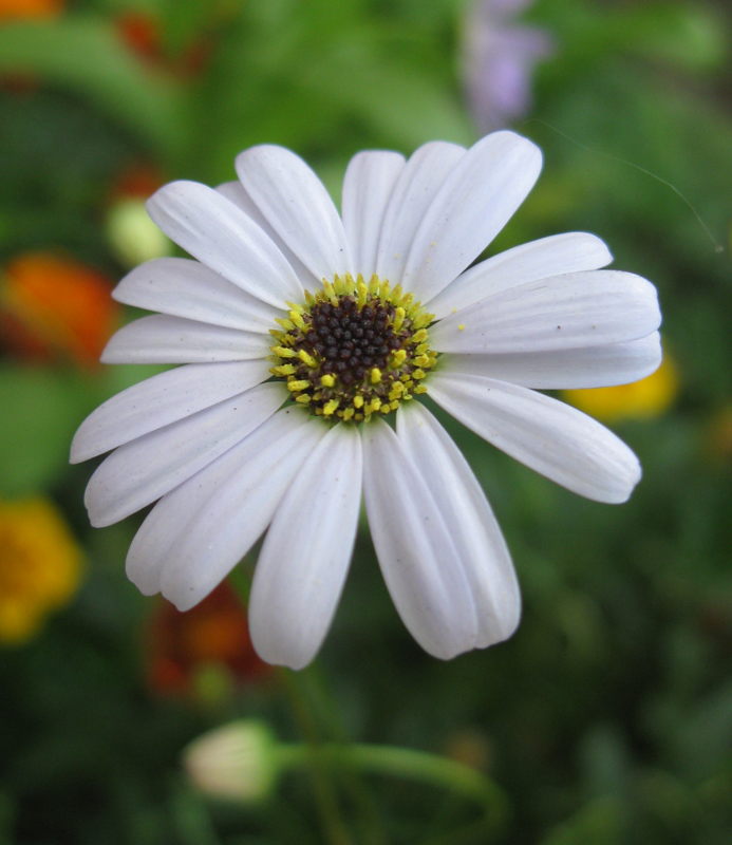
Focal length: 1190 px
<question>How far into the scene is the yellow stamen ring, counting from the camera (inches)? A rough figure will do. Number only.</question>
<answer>3</answer>
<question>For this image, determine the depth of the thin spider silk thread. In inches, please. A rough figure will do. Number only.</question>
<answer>3</answer>
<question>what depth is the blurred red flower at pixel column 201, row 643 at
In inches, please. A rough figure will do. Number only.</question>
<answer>4</answer>
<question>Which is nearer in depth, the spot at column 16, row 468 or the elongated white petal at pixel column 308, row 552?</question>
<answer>elongated white petal at pixel column 308, row 552</answer>
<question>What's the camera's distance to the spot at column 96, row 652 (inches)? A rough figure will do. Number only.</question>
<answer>5</answer>
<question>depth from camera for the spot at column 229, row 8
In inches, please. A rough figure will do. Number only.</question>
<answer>6</answer>
